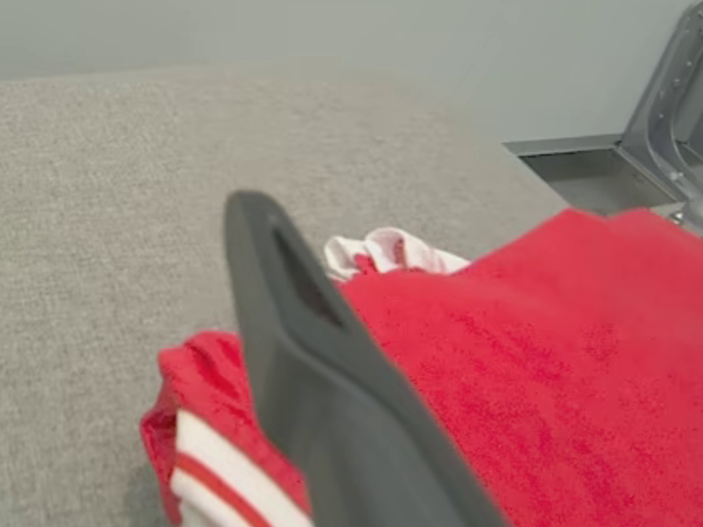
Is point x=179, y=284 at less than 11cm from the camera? no
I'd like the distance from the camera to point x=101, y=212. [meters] ~0.29m
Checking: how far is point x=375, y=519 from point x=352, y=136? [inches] ~12in
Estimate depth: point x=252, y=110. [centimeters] ~38cm
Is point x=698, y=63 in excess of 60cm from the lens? yes
